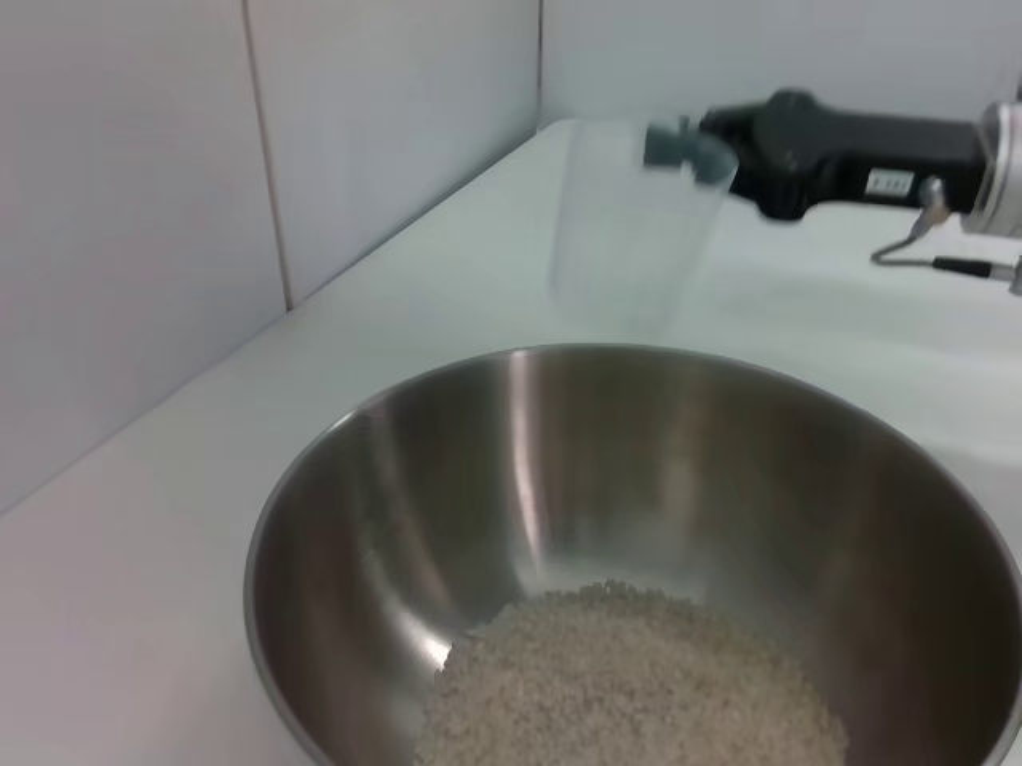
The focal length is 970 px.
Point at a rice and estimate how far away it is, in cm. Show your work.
Pixel: (639, 679)
Edges: (443, 674), (802, 674)
Size in the image = 802 - 443 = 359 px
True size: about 12.6 cm
Depth = focal length * true size / size in the image = 970 * 12.6 / 359 = 34.0 cm
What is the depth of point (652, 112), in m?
0.836
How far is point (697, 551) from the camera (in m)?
0.378
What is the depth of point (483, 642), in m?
0.363
